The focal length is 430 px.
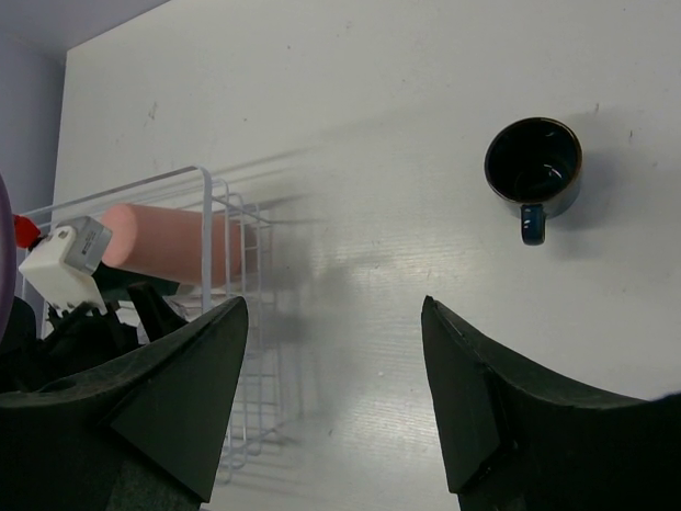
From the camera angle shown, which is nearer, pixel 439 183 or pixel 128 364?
pixel 128 364

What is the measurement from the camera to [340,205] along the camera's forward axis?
463 mm

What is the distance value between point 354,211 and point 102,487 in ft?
1.31

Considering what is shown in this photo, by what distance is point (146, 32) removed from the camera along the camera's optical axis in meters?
0.67

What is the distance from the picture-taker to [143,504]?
79mm

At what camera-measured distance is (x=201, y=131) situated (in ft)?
1.91

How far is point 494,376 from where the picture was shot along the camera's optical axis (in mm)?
79

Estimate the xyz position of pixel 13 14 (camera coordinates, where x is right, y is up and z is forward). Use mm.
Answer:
(-524, 386, 694)

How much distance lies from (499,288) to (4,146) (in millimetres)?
817

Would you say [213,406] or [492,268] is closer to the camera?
[213,406]

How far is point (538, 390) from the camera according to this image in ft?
0.23

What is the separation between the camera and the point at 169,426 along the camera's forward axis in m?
0.09

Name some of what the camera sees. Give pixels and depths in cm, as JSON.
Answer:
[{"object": "navy mug", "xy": [533, 162], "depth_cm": 35.2}]

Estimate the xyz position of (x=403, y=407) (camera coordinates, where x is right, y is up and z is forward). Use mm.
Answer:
(59, -143, 403)

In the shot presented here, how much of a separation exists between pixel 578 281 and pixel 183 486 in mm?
340

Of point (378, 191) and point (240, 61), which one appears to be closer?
point (378, 191)

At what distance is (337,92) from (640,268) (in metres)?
0.34

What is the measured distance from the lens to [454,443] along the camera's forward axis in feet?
0.33
